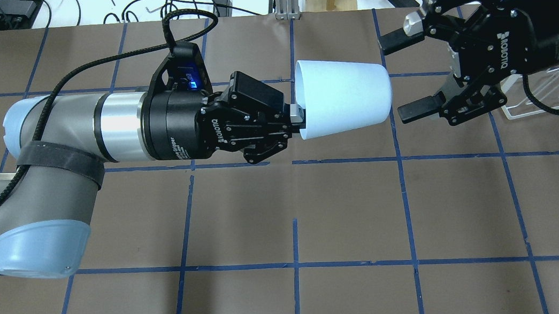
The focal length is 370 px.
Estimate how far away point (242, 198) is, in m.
0.858
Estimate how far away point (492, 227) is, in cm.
79.7
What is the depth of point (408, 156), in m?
0.872
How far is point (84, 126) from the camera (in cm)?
37.7
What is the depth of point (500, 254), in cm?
77.2
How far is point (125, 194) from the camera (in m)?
0.873
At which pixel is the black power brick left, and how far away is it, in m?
(13, 7), 1.229 m
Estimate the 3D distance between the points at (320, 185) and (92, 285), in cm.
53.8
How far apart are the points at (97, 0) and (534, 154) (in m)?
1.385
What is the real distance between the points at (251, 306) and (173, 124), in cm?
50.5
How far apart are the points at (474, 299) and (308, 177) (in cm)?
41.9
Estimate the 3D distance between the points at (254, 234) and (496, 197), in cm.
54.0
